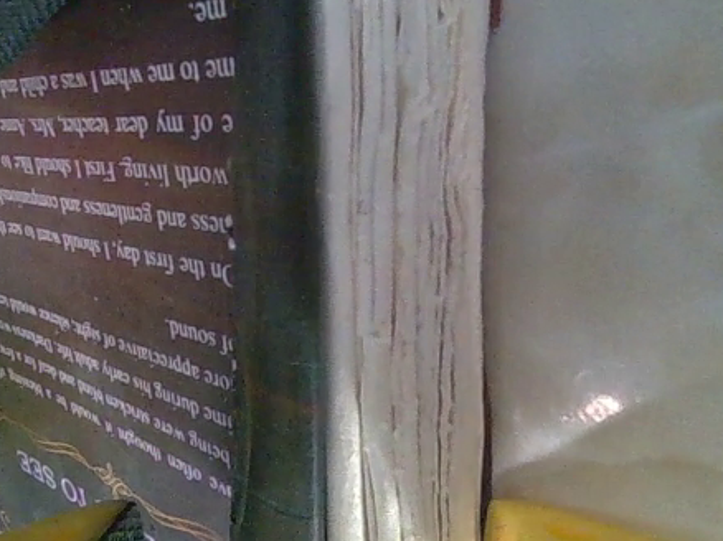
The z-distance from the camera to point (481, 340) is 0.082 metres.
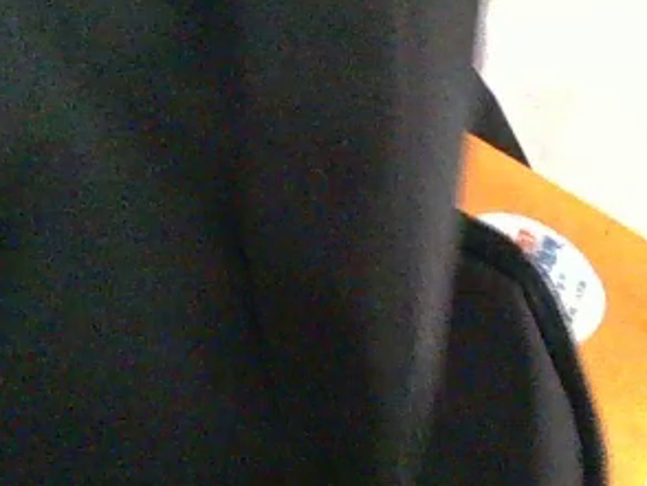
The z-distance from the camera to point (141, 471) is 0.101 metres.
